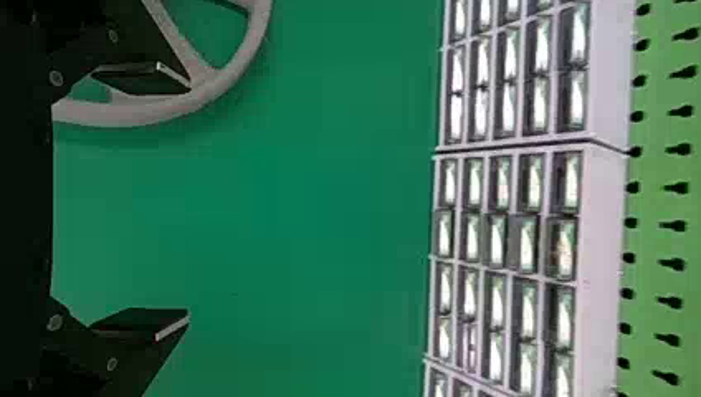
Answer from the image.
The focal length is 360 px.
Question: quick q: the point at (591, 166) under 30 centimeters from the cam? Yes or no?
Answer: No

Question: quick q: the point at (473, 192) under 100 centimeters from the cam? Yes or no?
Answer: Yes

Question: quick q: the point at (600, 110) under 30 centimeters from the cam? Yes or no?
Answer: No

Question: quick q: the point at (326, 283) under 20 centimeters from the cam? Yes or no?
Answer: No

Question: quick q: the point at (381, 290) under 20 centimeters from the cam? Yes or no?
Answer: No

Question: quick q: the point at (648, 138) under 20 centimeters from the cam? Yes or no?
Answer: No

